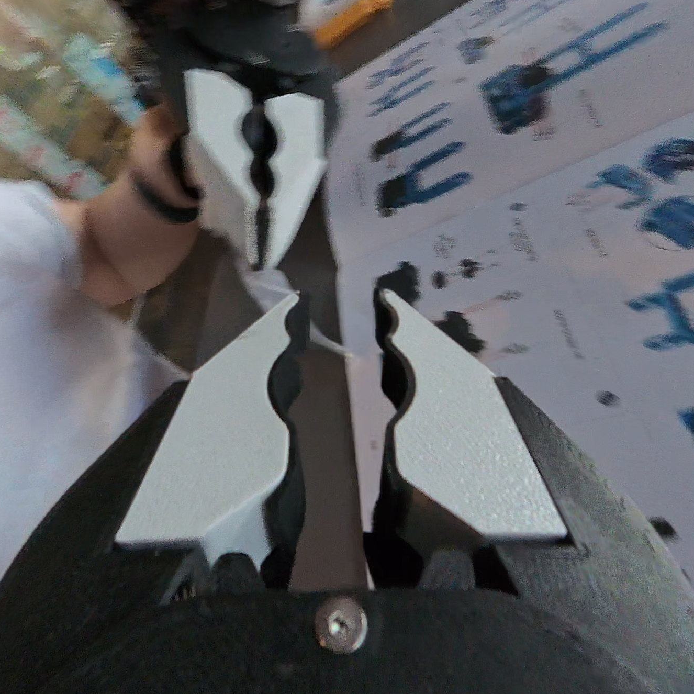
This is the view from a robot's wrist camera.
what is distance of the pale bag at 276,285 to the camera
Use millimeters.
Roughly 178 millimeters.

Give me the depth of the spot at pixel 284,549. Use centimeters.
Its depth is about 17.4 centimeters.

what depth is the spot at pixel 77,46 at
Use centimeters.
The depth is 293.6 centimeters.

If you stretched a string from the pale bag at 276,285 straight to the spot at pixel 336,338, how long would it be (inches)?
My estimate is 2.0 inches.

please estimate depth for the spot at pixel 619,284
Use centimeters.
About 15.7 centimeters.

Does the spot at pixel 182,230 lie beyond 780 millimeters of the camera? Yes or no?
no

